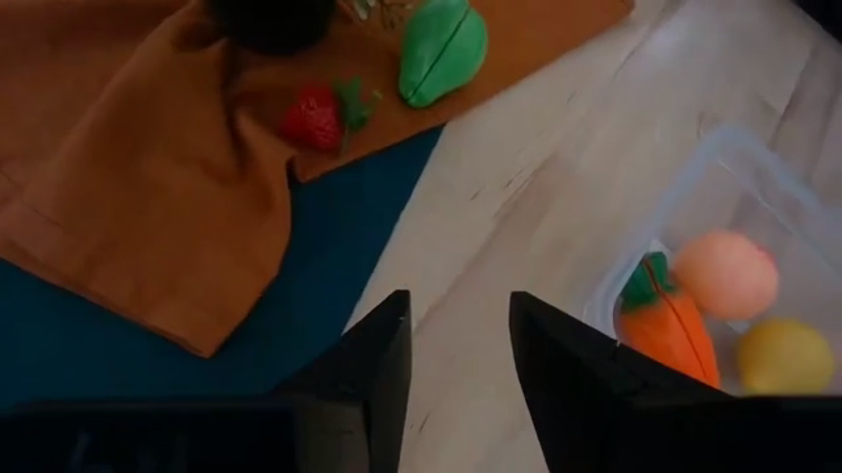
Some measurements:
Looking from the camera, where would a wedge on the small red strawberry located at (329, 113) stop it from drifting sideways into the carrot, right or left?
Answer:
right
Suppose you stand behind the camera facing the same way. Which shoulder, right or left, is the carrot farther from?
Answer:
left
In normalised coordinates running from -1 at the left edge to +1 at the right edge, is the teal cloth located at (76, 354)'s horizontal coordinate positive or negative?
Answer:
negative
